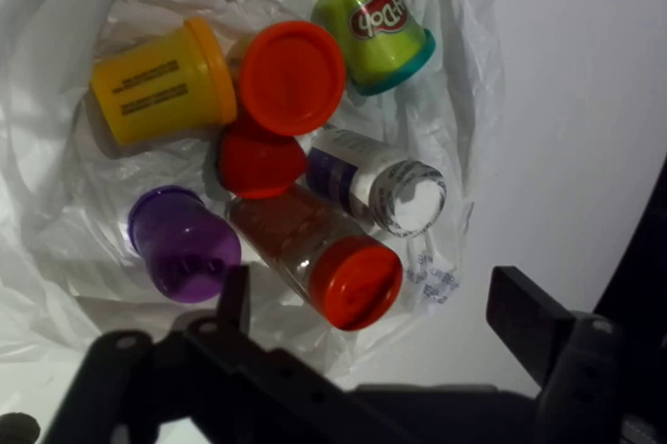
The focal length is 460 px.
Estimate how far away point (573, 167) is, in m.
0.456
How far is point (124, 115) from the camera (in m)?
0.187
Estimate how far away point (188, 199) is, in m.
0.249
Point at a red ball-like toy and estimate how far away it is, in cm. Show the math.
Position in the image: (260, 166)
Endpoints: (219, 143), (294, 181)
Apparent size = sqrt((294 - 219)**2 + (181 - 143)**2) = 84 px
True size ~ 4.3 cm
Distance from the camera = focal length * true size / apparent size = 460 * 4.3 / 84 = 23.5 cm
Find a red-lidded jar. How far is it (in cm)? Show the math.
Position in the image: (359, 283)
Endpoints: (286, 281), (346, 214)
Apparent size = sqrt((346 - 286)**2 + (281 - 214)**2) = 90 px
True size ~ 4.3 cm
Distance from the camera = focal length * true size / apparent size = 460 * 4.3 / 90 = 22.0 cm
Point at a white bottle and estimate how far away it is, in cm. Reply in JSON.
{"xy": [349, 171], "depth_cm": 25.0}
